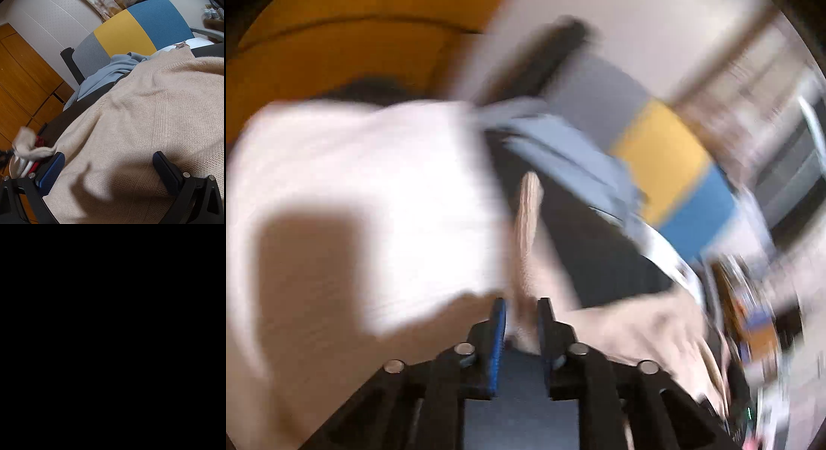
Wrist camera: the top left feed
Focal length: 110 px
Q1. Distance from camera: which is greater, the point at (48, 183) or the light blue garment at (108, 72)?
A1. The light blue garment at (108, 72).

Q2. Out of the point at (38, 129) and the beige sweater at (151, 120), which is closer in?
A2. The beige sweater at (151, 120).

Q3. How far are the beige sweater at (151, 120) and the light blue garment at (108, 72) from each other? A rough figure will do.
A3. Around 0.63 meters.

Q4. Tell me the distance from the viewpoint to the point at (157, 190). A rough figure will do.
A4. Around 0.07 meters.

